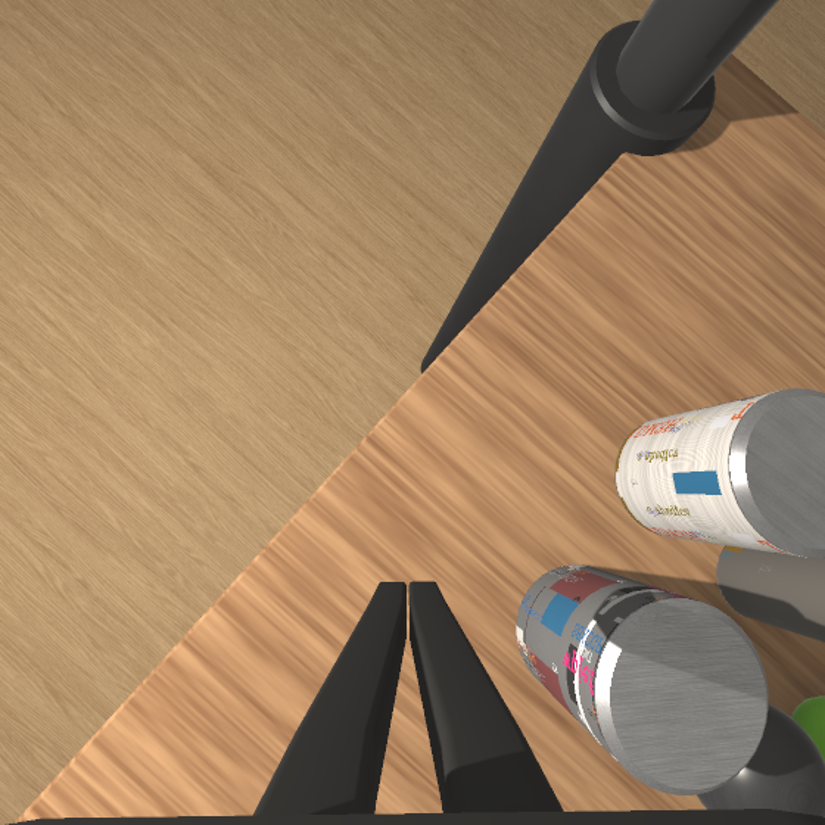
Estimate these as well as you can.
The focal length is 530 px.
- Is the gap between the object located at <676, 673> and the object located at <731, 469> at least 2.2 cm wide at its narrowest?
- Yes
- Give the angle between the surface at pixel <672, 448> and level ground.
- 90 degrees
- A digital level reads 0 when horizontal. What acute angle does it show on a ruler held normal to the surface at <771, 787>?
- 66 degrees
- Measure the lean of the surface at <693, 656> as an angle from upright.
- 90 degrees
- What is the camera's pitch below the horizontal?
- 79 degrees
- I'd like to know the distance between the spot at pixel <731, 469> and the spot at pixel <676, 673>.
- 8.7 cm
